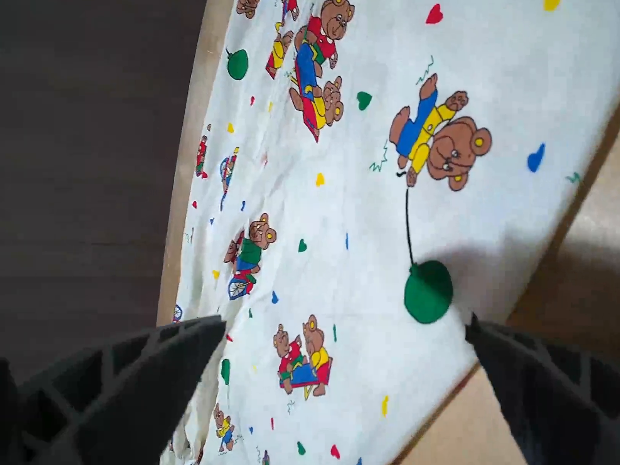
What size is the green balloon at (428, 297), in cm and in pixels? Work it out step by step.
Real size: about 2.6 cm
Edges: (428, 261), (428, 323)
Size in the image = 323 - 261 = 62 px
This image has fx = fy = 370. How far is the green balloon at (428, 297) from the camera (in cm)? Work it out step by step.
Depth = focal length * real size / size in the image = 370 * 2.6 / 62 = 15.5 cm
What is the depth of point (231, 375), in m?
0.331
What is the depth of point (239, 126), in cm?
33.6
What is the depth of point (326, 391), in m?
0.211
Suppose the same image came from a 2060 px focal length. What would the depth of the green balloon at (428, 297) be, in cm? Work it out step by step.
Depth = focal length * real size / size in the image = 2060 * 2.6 / 62 = 86.4 cm
